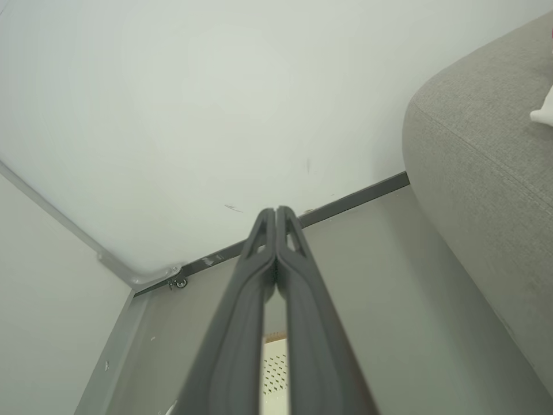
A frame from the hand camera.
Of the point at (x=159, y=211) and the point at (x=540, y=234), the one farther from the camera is the point at (x=159, y=211).
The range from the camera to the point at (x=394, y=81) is 67.6 centimeters.
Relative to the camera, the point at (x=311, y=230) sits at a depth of 89.8 centimeters.
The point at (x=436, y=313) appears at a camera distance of 54.7 centimeters.
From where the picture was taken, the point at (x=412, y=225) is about 73.7 centimeters away.
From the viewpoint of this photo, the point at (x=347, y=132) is 74.7 centimeters away.
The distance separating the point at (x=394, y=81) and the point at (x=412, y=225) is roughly 34.6 centimeters.
